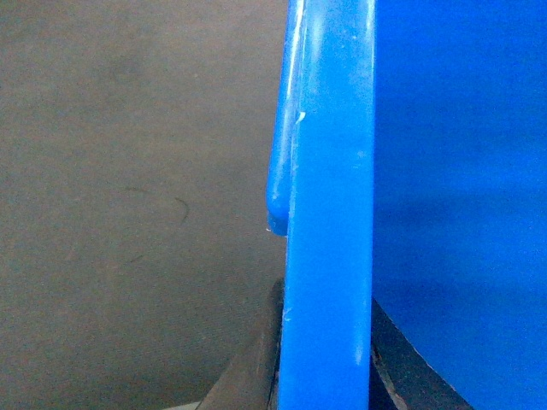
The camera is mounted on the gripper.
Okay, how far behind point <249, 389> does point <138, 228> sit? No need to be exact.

32 centimeters.

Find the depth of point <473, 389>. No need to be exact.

20 centimeters.

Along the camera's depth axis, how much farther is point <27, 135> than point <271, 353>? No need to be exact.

42 centimeters.

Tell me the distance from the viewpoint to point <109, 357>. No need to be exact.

32 centimeters.

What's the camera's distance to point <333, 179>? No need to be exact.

7 centimeters.

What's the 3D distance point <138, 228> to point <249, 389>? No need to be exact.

36 centimeters.

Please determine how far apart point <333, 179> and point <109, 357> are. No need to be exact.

33 centimeters.

